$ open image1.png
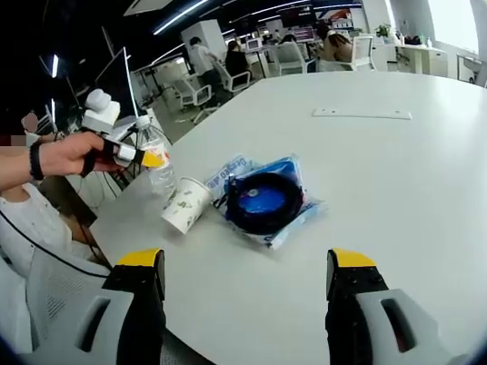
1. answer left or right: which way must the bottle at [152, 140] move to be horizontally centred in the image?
right
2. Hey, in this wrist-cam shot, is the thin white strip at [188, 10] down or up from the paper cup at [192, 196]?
up
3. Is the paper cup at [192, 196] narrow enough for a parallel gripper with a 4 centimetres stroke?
no
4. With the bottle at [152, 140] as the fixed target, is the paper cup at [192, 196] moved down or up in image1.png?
up
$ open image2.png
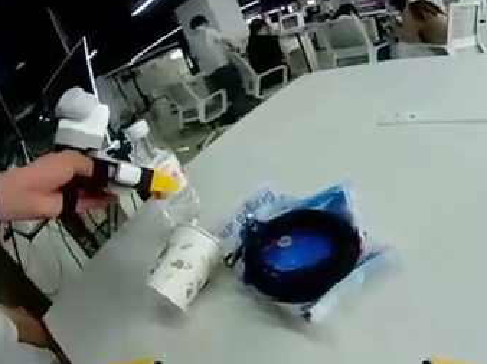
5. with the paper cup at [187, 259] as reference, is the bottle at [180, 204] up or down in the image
up
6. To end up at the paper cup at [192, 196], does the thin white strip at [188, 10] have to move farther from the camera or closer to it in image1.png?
closer
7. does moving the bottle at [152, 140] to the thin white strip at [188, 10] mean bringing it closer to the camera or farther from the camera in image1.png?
farther
